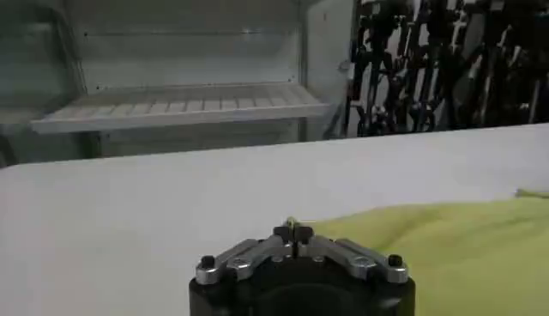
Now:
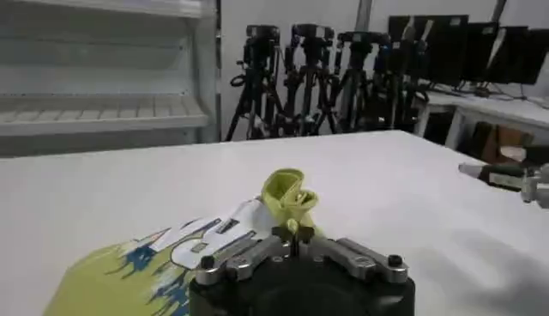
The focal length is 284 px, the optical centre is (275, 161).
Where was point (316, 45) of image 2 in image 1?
[445, 19]
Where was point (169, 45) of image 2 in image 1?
[278, 31]
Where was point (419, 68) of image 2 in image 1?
out of view
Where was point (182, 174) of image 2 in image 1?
[377, 174]
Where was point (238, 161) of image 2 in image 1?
[429, 159]
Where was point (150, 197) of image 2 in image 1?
[364, 203]
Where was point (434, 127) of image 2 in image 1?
out of view
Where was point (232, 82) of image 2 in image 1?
[341, 68]
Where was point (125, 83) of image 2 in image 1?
[235, 72]
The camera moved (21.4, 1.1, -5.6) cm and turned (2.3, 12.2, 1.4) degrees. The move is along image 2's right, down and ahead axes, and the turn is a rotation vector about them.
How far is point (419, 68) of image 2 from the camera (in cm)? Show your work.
In image 1: out of view, so can't triangulate
Depth ≈ 146.9 cm
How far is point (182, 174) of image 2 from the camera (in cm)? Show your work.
In image 1: (377, 174)
Lens distortion: small
Without the rotation = (377, 174) rotated by (-2.3, -12.2, -1.4) degrees = (313, 183)
Shift in x = 313 − 182 = 131 px
Pixels from centre = 313 − 275 = 38 px
Depth = (focal length × move right − pixels from centre × move ahead) / shift = (284 × 21.4 − 38 × (-5.6)) / 131 = (6077.6 − (-212.8)) / 131 = 6290.4 / 131 = 48.0 cm
